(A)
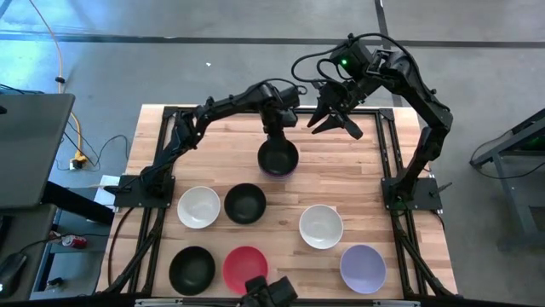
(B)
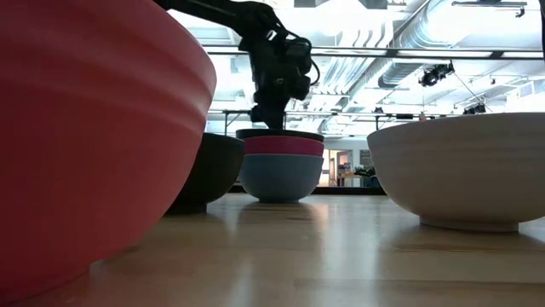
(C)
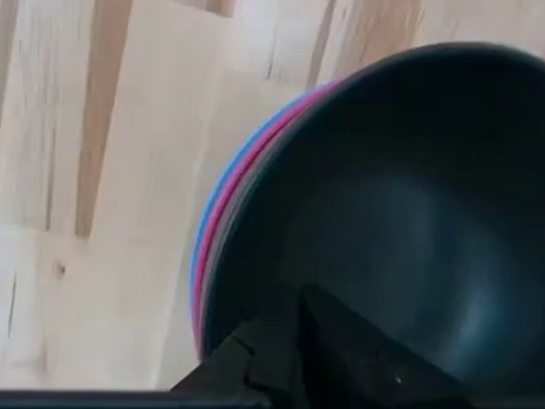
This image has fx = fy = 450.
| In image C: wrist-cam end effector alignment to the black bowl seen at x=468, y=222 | right by 6.5 cm, then up by 0.1 cm |
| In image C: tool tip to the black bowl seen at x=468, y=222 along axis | 5.7 cm |
